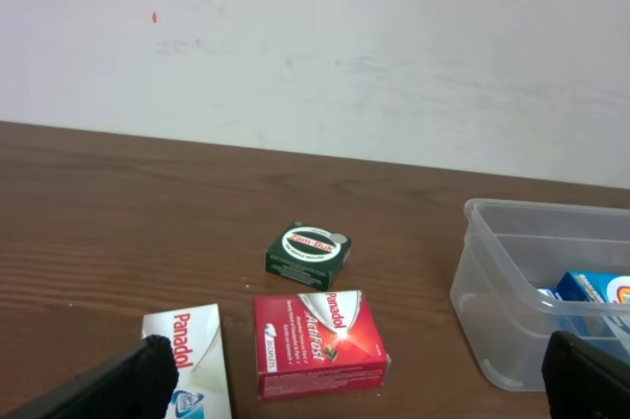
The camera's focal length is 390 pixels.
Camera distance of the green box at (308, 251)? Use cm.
approx. 36.2 cm
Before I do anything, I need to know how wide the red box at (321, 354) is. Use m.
approx. 0.085 m
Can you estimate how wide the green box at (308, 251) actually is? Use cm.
approx. 6.9 cm
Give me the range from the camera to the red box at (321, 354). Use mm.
approx. 261 mm
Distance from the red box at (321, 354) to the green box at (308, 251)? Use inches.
approx. 4.7 in
